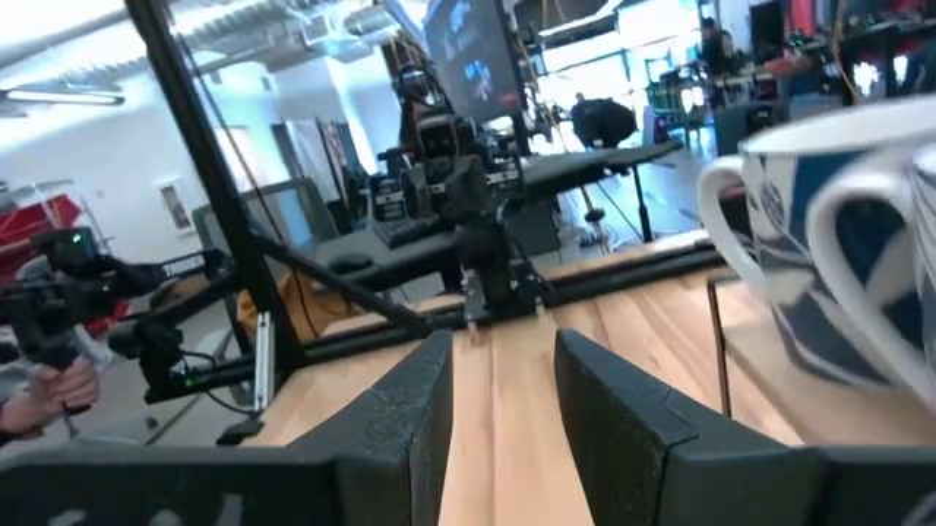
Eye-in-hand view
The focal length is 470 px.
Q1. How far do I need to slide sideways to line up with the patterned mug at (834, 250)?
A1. Roughly 12.1 centimeters right for the patterned mug at (834, 250).

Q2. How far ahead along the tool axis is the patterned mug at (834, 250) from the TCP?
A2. I'd say 6.1 centimeters.

